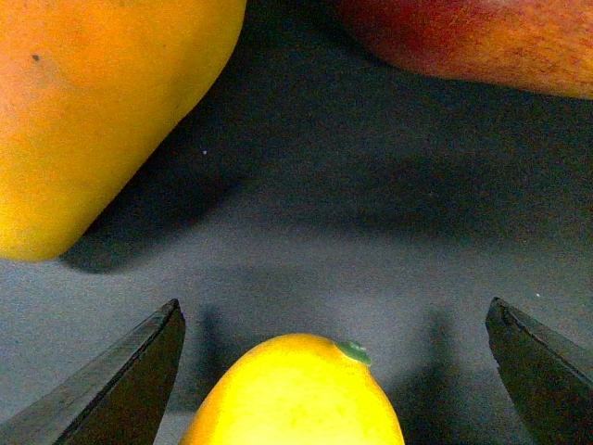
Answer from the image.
jaw tip to the smooth oblong yellow mango @ <296, 399> distance: 28 mm.
